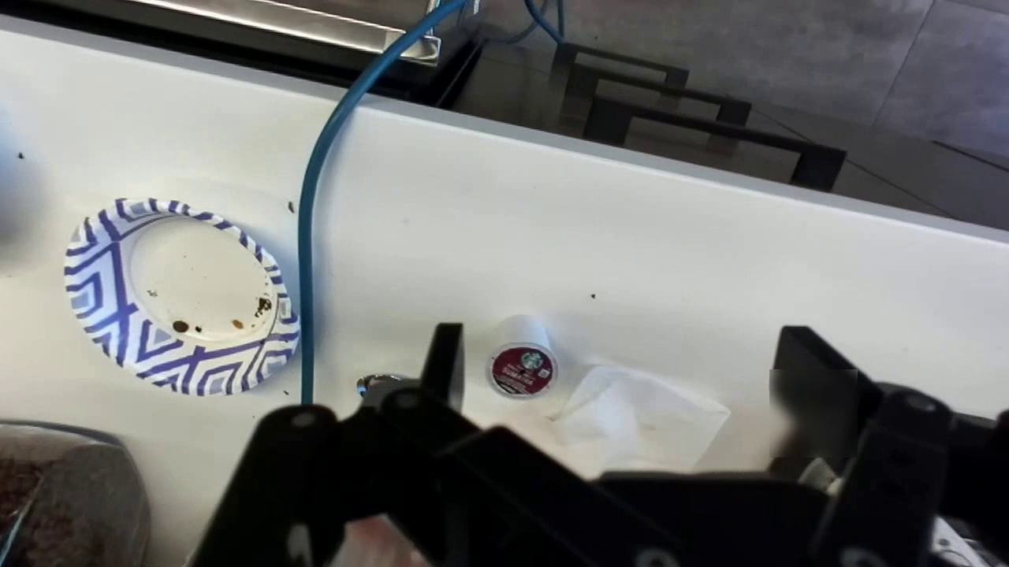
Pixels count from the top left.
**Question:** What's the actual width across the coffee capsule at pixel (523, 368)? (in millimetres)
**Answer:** 46

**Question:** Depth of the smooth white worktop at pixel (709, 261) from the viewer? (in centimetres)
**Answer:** 39.5

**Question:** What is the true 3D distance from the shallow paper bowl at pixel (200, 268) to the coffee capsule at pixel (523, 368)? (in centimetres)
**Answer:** 23.8

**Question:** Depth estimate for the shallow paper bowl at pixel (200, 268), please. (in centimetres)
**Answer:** 40.9

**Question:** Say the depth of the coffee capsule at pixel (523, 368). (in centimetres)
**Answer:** 38.6

